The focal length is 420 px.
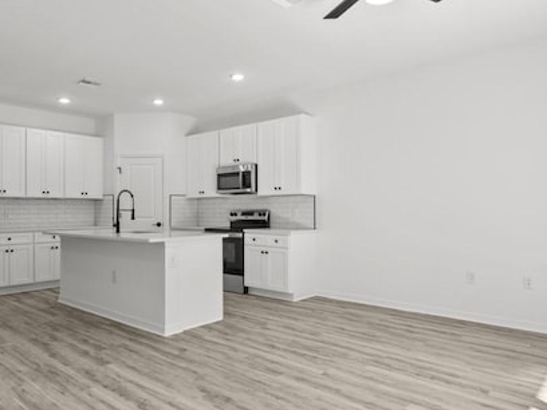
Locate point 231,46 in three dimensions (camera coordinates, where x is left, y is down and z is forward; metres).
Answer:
(0.44, -1.58, 4.27)

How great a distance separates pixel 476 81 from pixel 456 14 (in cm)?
119

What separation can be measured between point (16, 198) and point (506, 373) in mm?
6509

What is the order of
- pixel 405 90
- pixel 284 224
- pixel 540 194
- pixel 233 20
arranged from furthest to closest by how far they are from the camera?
pixel 284 224
pixel 405 90
pixel 540 194
pixel 233 20

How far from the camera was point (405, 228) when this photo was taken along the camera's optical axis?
5.20 metres

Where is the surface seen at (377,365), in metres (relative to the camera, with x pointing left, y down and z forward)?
(-0.77, 1.22, 3.26)

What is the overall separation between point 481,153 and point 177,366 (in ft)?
12.3

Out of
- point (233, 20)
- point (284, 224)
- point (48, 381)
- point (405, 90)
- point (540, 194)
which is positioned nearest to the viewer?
point (48, 381)

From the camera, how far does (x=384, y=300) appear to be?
5.31 meters

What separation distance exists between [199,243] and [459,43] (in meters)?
3.25

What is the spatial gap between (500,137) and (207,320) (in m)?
3.54

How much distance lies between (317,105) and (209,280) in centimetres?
301

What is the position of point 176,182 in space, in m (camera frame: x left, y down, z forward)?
(1.66, -0.37, 7.03)

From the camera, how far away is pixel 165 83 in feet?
17.8

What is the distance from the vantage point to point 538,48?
4440mm

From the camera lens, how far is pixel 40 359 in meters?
3.10

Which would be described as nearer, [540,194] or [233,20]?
[233,20]

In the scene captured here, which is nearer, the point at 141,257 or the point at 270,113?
the point at 141,257

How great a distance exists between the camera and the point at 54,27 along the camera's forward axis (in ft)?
11.9

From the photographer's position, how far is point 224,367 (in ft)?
10.1

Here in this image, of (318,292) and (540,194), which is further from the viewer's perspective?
(318,292)

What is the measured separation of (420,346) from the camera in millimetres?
3748

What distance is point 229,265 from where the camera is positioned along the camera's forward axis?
6.18 metres
